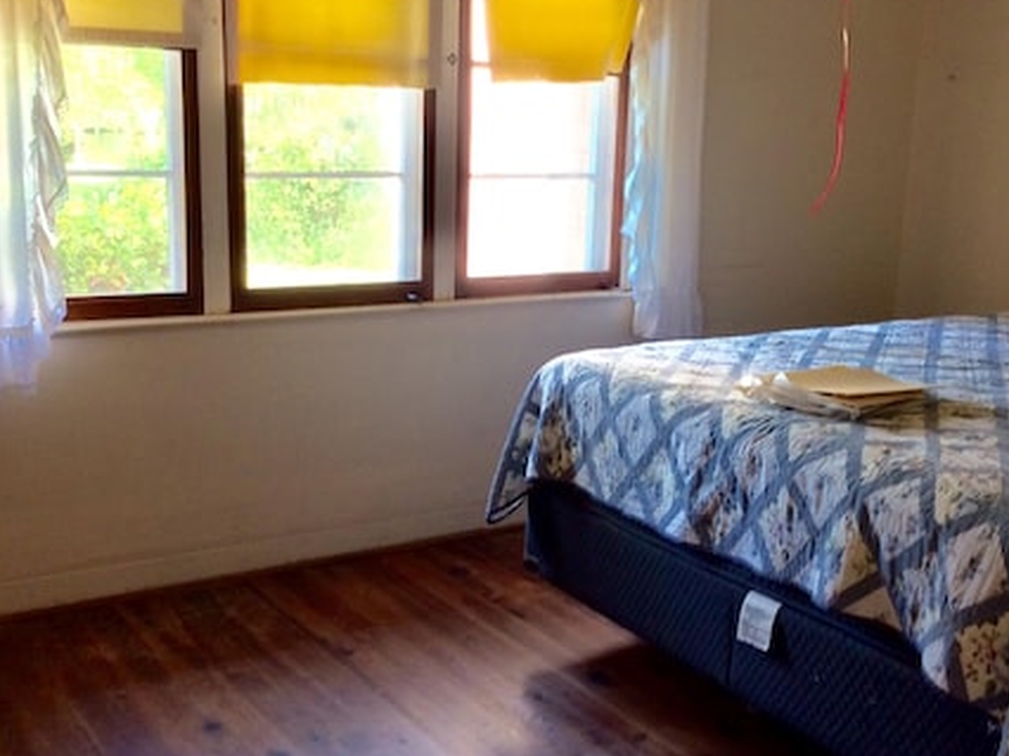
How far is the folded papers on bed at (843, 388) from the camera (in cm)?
275.4
